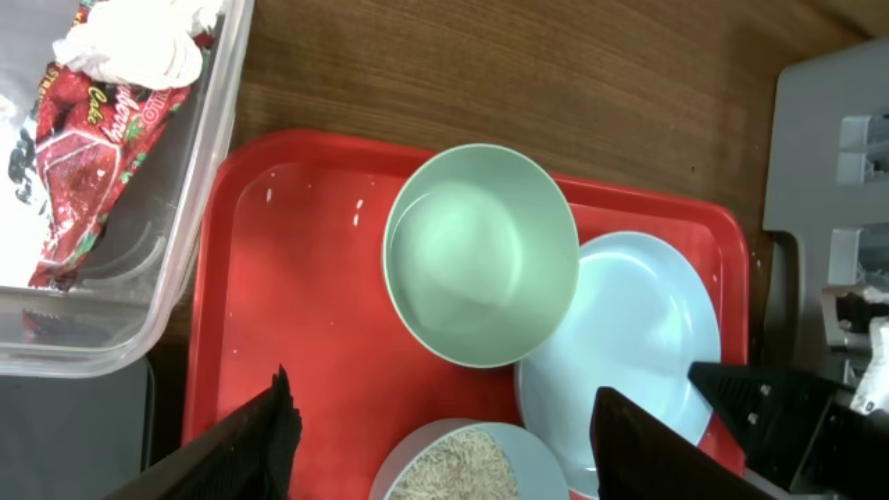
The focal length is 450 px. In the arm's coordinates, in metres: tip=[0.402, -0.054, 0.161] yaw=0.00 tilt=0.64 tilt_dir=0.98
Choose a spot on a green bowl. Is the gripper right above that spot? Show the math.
Green bowl: pixel (479, 240)
Spot straight below the gripper: (326, 329)
Gap right in the image ~ 0.096 m
Gap up in the image ~ 0.054 m
Image right, in the arm's axes = (cos(yaw), sin(yaw)) = (cos(0.00), sin(0.00)) = (1.000, 0.000)
Image up, in the arm's axes = (-sin(yaw), cos(yaw)) = (0.000, 1.000)
Move = gap right * image right + gap up * image up = 0.096 * (1.000, 0.000) + 0.054 * (0.000, 1.000) = (0.096, 0.054) m
New position = tip + move = (0.402, -0.054) + (0.096, 0.054) = (0.498, 0.000) m
Distance to move = sqrt(0.096**2 + 0.054**2) = 0.110 m
Lined up (within 0.02 m)? 0.110 >= 0.02, so no
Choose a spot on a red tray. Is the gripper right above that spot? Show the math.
Red tray: pixel (295, 311)
Spot straight below the gripper: (326, 329)
Gap right in the image ~ -0.017 m
Gap up in the image ~ 0.010 m
Image right, in the arm's axes = (cos(yaw), sin(yaw)) = (cos(0.00), sin(0.00)) = (1.000, 0.000)
Image up, in the arm's axes = (-sin(yaw), cos(yaw)) = (0.000, 1.000)
Move = gap right * image right + gap up * image up = -0.017 * (1.000, 0.000) + 0.010 * (0.000, 1.000) = (-0.017, 0.010) m
New position = tip + move = (0.402, -0.054) + (-0.017, 0.010) = (0.385, -0.044) m
Distance to move = sqrt((-0.017)**2 + 0.010**2) = 0.01972 m
Lined up (within 0.02 m)? 0.01972 < 0.02, so yes
